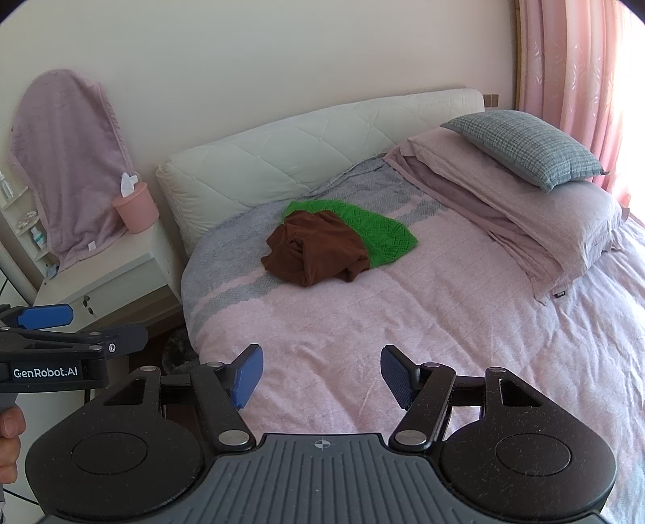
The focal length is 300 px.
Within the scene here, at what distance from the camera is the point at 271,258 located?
73.9 centimetres

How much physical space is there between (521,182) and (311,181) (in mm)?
674

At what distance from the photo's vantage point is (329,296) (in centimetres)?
66.7

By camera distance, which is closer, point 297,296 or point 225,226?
point 297,296

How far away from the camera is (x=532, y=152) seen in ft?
1.844

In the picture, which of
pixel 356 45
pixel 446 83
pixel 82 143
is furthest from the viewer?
pixel 446 83

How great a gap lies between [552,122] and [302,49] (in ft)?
4.992

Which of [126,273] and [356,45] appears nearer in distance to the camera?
[126,273]

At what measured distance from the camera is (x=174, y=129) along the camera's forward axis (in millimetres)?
848

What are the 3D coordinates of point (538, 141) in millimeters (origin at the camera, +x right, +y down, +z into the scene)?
(564, -361, 567)

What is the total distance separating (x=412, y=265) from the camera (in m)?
0.715

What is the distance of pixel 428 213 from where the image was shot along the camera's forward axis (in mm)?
825

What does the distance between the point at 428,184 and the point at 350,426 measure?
2.519ft

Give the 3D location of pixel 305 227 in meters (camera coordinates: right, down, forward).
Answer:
(-0.043, -0.134, 0.757)

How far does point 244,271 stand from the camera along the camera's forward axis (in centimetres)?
76.4

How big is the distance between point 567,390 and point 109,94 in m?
1.459

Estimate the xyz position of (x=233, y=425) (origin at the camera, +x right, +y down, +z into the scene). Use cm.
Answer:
(-2.1, 3.4, 6.2)

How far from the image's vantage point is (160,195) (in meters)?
0.963

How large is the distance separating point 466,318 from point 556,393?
0.851ft

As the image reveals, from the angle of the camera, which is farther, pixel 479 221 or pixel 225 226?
pixel 225 226

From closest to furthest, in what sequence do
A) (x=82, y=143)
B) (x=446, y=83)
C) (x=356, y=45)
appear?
(x=82, y=143) < (x=356, y=45) < (x=446, y=83)

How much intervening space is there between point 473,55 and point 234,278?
1.641m

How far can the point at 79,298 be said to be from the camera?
2.300 ft
